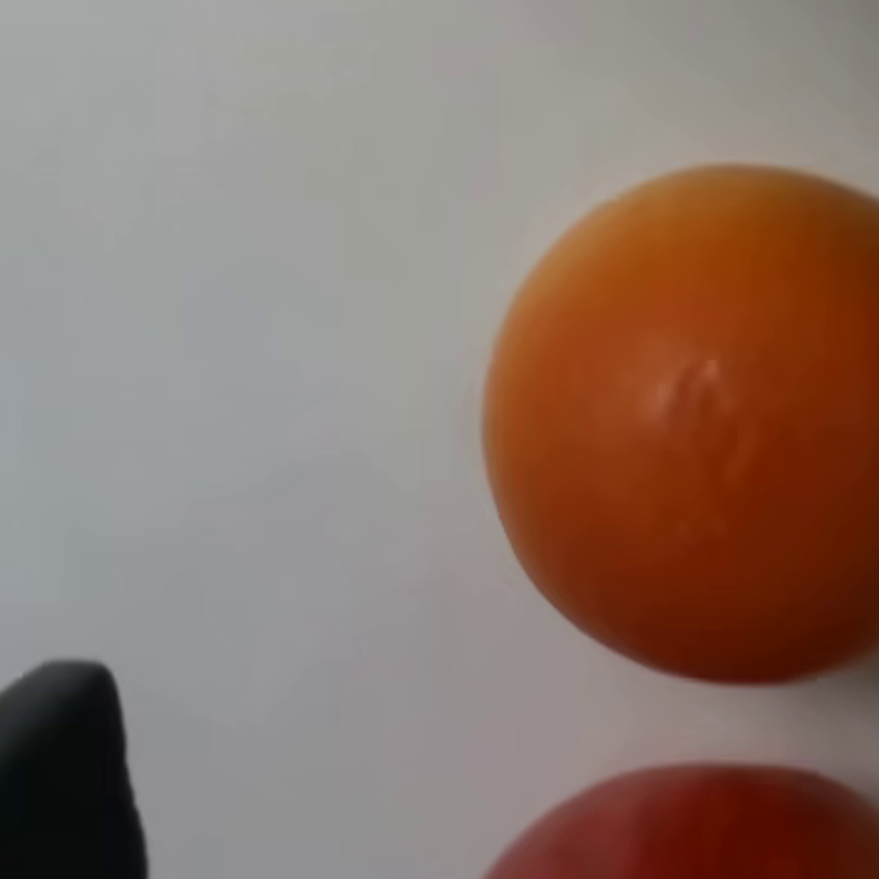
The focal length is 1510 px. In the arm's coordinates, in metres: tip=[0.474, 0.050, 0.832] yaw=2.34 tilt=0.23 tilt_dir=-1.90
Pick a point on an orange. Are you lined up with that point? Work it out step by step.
Orange: pixel (743, 418)
Where the gripper would land: (718, 497)
Gap right in the picture: about 0.003 m
Gap up in the picture: about 0.009 m
Picture right, in the arm's axes = (cos(yaw), sin(yaw)) = (cos(2.34), sin(2.34)) = (-0.696, 0.718)
Picture up, in the arm's axes = (-sin(yaw), cos(yaw)) = (-0.718, -0.696)
Move = gap right * picture right + gap up * picture up = 0.003 * (-0.696, 0.718) + 0.009 * (-0.718, -0.696) = (-0.009, -0.004) m
New position = tip + move = (0.474, 0.050) + (-0.009, -0.004) = (0.465, 0.046) m
Length of the move = sqrt((-0.009)^2 + (-0.004)^2) = 0.010 m
Lined up (within 0.02 m)? 0.010 < 0.02, so yes
